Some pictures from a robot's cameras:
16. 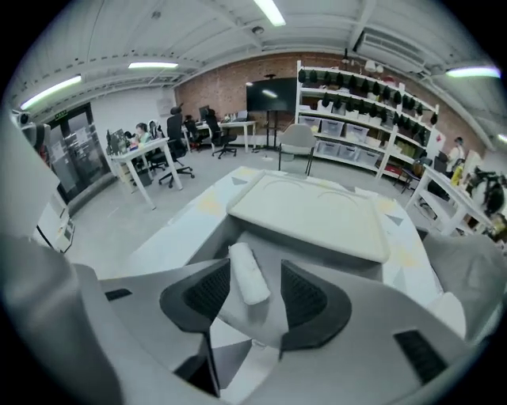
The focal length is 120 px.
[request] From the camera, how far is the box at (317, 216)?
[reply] 0.18 meters
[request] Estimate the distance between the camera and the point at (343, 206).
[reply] 0.19 meters
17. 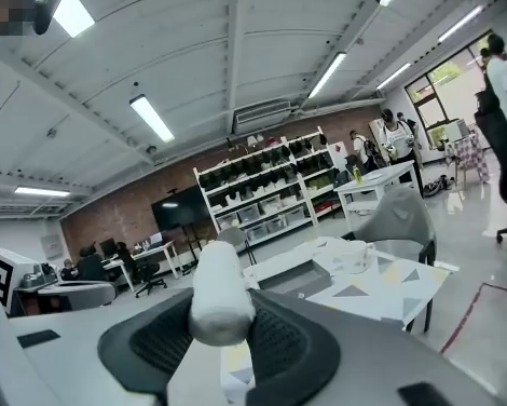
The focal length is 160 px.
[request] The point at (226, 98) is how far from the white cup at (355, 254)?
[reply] 3.24 meters
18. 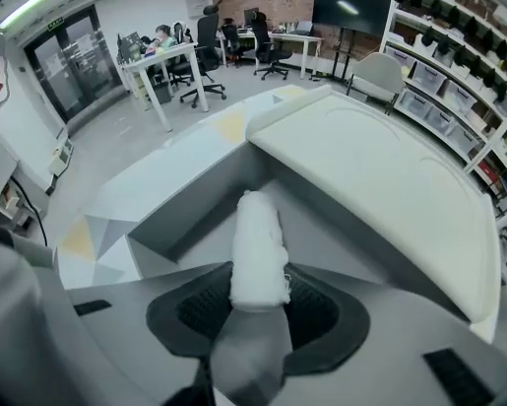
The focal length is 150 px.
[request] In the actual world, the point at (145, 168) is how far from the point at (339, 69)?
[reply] 3.40 meters
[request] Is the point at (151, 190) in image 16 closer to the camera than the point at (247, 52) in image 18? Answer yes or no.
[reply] yes
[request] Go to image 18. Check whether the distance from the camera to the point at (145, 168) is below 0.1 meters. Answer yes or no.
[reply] no
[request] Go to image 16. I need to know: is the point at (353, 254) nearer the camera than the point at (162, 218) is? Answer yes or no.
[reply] yes
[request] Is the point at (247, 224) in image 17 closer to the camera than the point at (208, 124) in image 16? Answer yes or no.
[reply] no
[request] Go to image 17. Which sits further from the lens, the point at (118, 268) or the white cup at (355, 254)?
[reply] the point at (118, 268)
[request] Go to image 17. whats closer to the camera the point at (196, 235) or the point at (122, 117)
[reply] the point at (122, 117)
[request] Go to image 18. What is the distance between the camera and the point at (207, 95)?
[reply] 1.81 meters
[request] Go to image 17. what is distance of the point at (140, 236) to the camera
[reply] 3.42 meters
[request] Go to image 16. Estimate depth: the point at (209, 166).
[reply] 2.38 meters
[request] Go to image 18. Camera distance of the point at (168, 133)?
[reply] 1.37 meters
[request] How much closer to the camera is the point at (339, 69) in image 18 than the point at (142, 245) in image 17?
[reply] 1.38 meters
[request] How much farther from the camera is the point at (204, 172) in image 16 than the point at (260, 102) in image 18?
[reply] 1.84 meters
